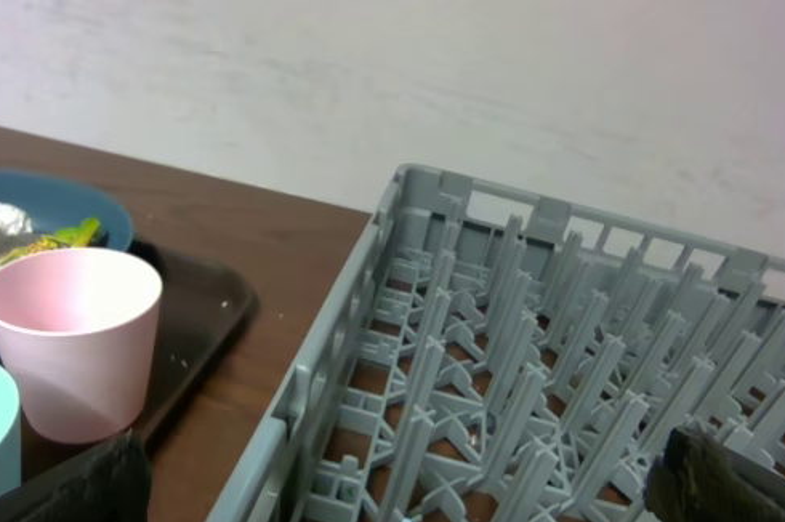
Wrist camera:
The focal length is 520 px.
Prompt: From the wrist camera view, how far is the pink cup at column 69, row 303 from the fingertips?
Response: 10.2 in.

